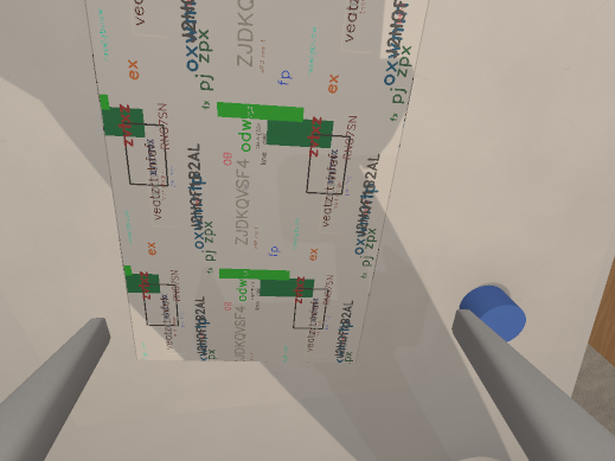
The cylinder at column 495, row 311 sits 27.8 centimeters from the camera.
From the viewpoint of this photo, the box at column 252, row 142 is 15.5 centimeters away.
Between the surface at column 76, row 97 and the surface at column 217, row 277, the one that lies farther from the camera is the surface at column 76, row 97.
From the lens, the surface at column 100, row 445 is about 33.9 centimeters away.
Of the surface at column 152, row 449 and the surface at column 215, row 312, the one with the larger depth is the surface at column 152, row 449.
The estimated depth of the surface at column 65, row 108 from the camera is 21.4 centimeters.
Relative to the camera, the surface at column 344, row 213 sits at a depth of 17.3 centimeters.
